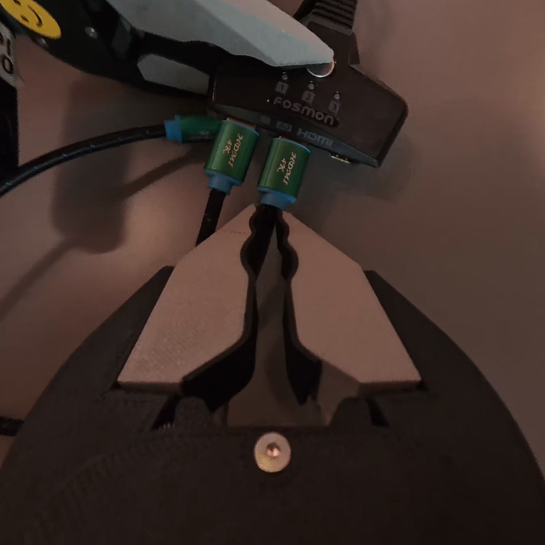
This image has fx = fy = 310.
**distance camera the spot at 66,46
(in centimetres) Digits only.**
15.3

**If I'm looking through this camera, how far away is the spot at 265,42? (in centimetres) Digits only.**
12.5

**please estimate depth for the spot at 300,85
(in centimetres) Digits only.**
13.8

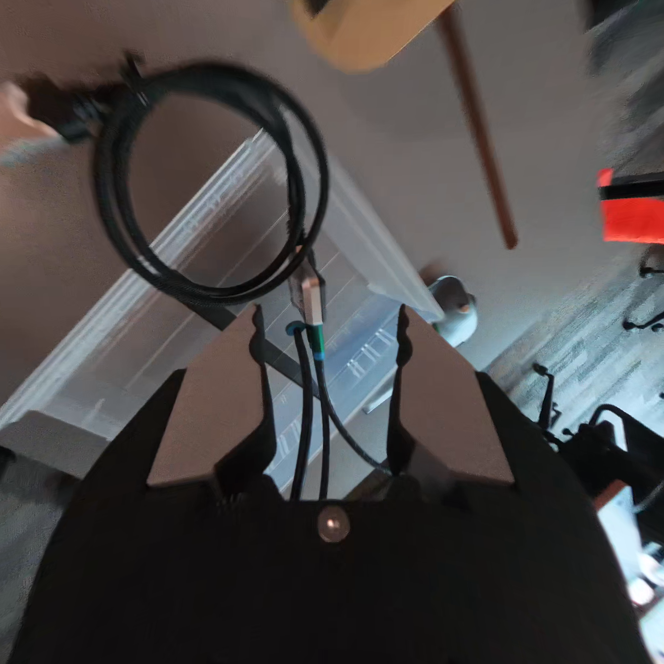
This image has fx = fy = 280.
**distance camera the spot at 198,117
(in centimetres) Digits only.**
23.0

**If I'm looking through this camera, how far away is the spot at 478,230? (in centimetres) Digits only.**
36.5

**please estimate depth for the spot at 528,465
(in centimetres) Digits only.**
6.4

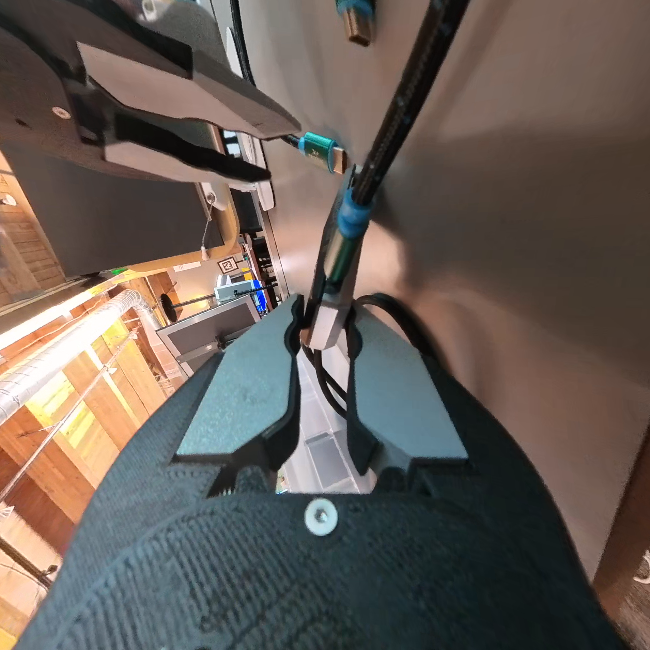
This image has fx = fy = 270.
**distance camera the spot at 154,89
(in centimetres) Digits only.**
12.6

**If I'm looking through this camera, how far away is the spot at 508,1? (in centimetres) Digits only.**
7.0

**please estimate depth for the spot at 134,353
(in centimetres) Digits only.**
497.1

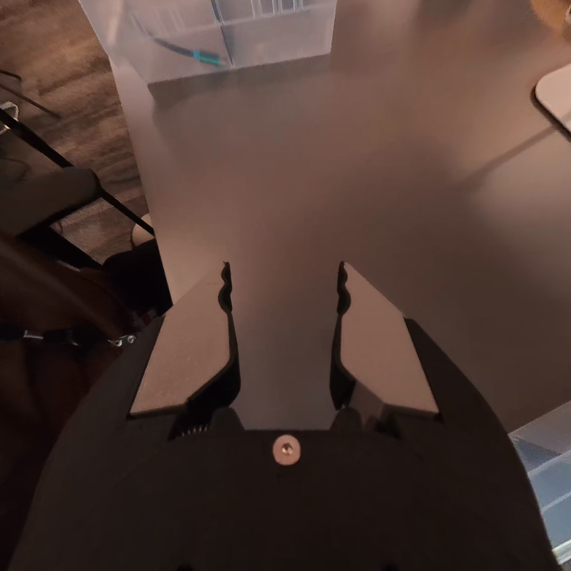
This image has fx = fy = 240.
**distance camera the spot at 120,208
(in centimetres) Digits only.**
94.2

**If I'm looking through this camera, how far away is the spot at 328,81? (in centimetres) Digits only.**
30.8

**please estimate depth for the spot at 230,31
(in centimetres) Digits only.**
29.0

